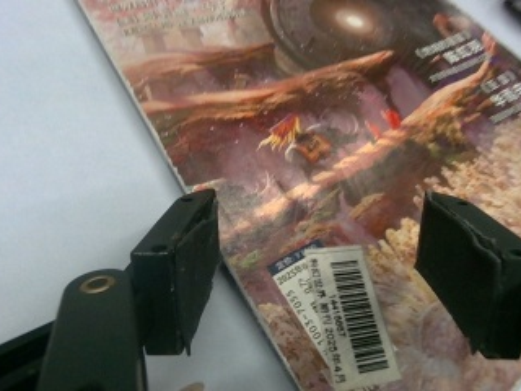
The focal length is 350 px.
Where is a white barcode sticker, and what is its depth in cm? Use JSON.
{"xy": [350, 318], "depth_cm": 10.2}
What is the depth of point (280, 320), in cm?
9.8
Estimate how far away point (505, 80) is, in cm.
18.0
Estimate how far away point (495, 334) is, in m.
0.068
